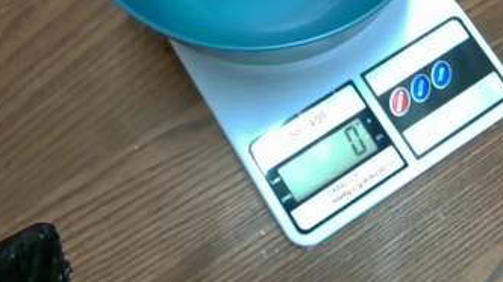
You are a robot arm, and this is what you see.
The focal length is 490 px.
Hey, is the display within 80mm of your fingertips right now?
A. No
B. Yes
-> A
